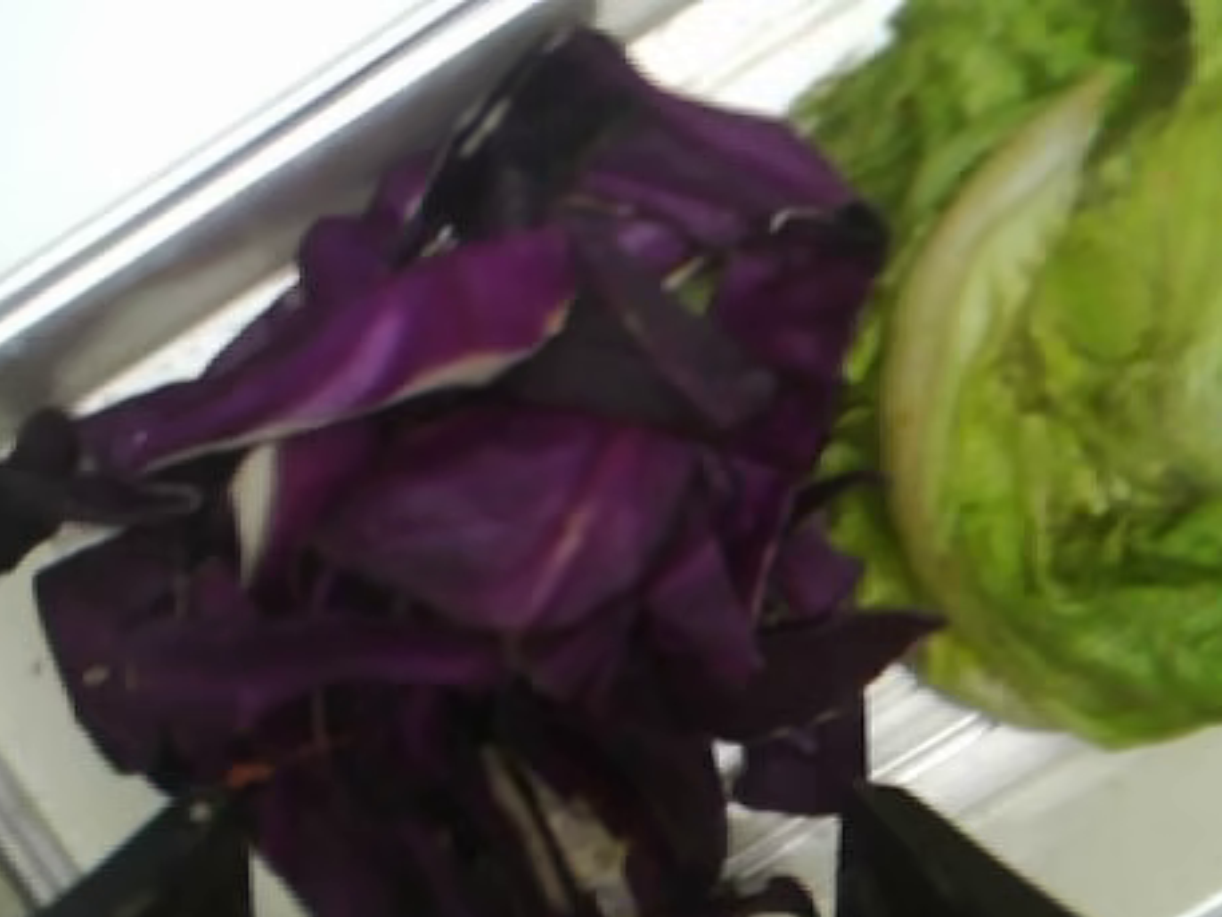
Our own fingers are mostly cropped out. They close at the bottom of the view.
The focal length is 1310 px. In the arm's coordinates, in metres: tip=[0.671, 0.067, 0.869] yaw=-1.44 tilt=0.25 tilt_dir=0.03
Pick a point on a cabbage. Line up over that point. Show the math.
Cabbage: pixel (1116, 402)
Where the gripper would land: (530, 750)
Error right in the picture ~ 0.077 m
Error up in the picture ~ 0.043 m
Picture right, in the arm's axes = (cos(yaw), sin(yaw)) = (cos(-1.44), sin(-1.44)) = (0.130, -0.991)
Picture up, in the arm's axes = (-sin(yaw), cos(yaw)) = (0.991, 0.130)
Move = error right * picture right + error up * picture up = 0.077 * (0.130, -0.991) + 0.043 * (0.991, 0.130) = (0.053, -0.071) m
Goal = tip + move = (0.671, 0.067) + (0.053, -0.071) = (0.724, -0.004) m
Distance to move = sqrt(0.053**2 + (-0.071)**2) = 0.089 m
Already lined up (within 0.02 m)? 0.089 >= 0.02, so no
